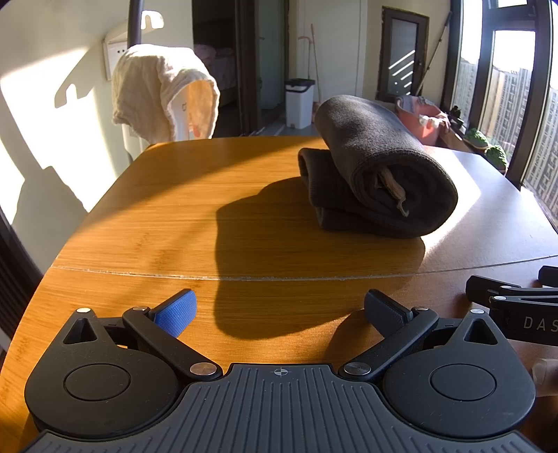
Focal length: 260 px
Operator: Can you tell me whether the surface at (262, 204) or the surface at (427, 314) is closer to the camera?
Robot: surface at (427, 314)
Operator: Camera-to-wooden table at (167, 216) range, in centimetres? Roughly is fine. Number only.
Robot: 23
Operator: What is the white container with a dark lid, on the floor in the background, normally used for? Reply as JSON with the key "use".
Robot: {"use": "holding rubbish"}
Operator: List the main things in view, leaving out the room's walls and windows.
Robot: Gripper, table, folded dark cloth, draped cream cloth, bins
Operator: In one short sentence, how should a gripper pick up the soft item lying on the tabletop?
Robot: Pinch a thick fold firmly and lift slowly so it doesn't unfold.
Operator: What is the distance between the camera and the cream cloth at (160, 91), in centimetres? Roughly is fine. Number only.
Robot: 34
